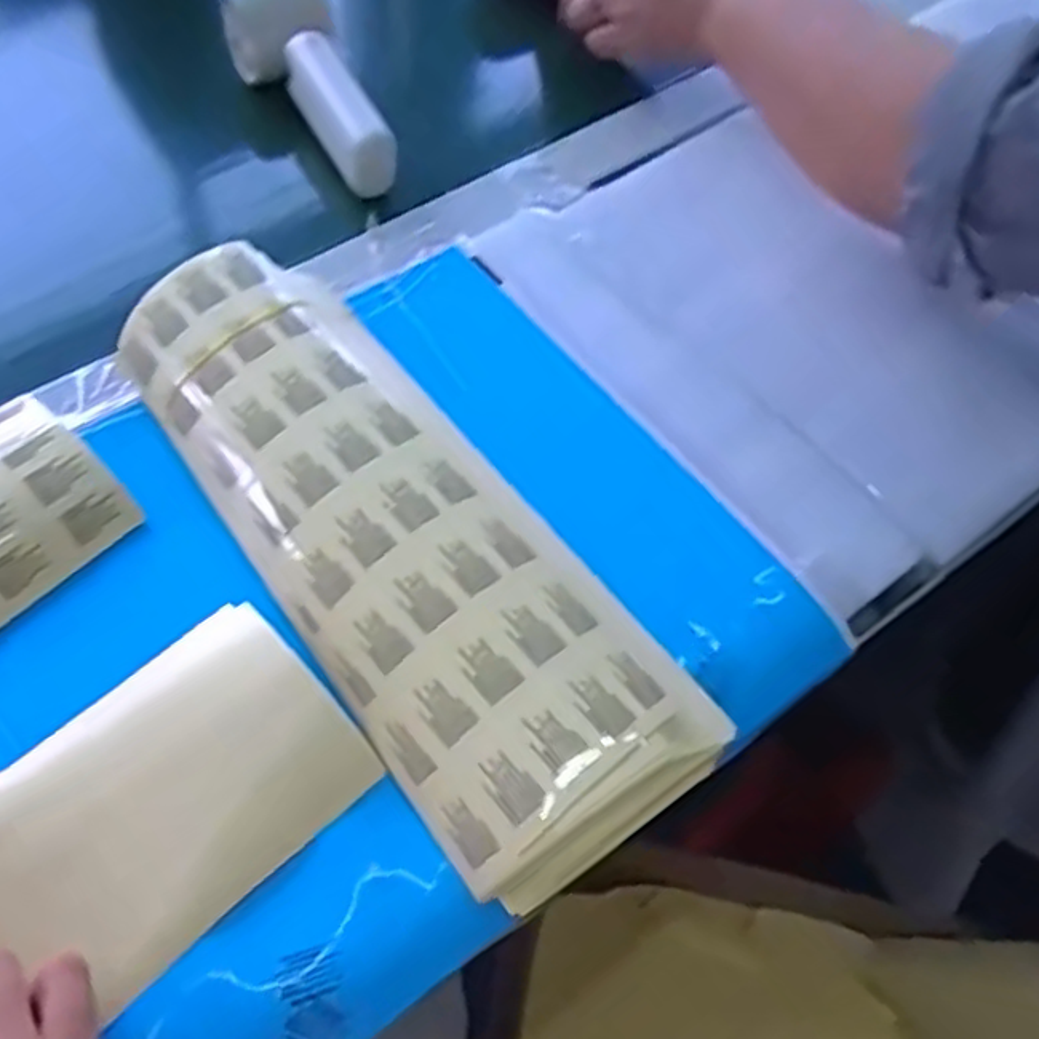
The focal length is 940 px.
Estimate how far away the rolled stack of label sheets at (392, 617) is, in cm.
40.8
